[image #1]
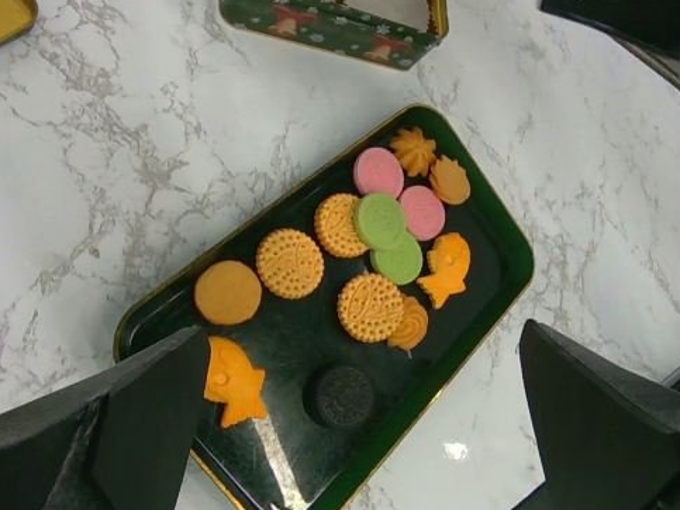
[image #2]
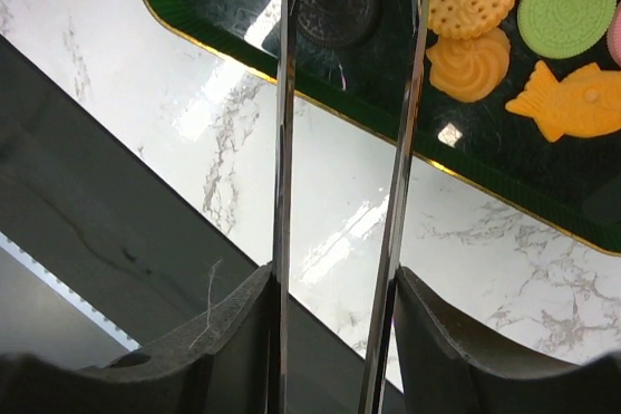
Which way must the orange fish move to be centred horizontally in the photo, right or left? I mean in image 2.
Left.
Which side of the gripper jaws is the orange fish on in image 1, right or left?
Left.
